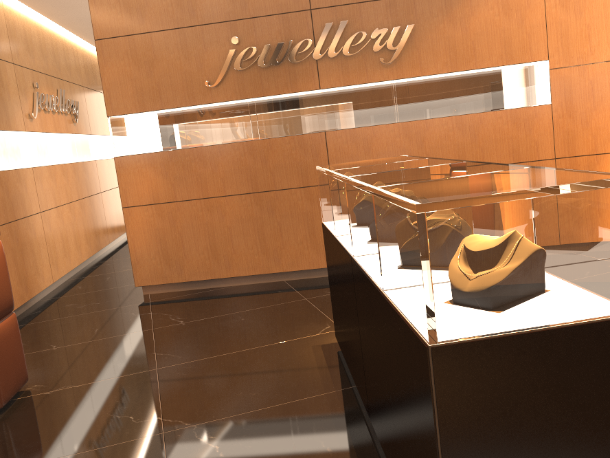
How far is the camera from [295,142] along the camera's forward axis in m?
5.94

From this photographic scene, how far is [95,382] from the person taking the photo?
4050 mm

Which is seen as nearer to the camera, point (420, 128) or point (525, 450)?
point (525, 450)

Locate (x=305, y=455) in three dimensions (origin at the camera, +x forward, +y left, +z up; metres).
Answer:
(2.79, 0.00, -1.03)

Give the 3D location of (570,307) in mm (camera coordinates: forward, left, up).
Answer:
(1610, -706, -209)

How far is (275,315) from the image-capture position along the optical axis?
5.04 meters

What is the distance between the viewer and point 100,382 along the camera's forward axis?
405cm

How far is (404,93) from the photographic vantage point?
5.77 m

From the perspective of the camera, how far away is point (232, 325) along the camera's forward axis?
4.93 metres

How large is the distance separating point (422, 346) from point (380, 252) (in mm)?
533

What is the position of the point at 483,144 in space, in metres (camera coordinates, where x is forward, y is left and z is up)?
(5.77, -1.70, 0.81)

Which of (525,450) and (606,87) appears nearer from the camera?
(525,450)

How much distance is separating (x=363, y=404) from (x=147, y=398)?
52.3 inches

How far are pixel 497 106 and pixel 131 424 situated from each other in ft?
13.9

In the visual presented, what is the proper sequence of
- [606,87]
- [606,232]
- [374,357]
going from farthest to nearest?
[606,87], [374,357], [606,232]

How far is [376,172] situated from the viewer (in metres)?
2.76

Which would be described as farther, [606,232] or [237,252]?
[237,252]

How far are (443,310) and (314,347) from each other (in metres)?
2.68

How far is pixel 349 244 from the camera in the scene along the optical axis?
2.86 m

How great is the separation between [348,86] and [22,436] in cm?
400

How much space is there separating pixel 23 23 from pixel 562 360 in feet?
24.4

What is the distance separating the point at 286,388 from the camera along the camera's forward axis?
355 centimetres

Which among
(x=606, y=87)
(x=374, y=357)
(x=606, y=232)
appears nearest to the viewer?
(x=606, y=232)
